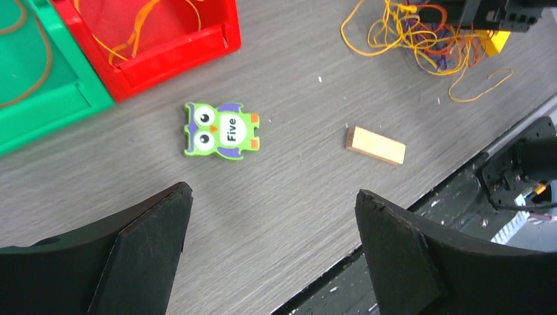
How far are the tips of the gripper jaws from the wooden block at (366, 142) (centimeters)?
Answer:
20.6cm
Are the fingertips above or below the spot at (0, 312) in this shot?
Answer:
above
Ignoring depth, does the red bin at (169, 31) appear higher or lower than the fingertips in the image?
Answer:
higher
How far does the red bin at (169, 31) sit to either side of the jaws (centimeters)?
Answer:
10.0cm left
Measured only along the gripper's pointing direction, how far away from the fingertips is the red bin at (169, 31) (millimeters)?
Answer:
184mm
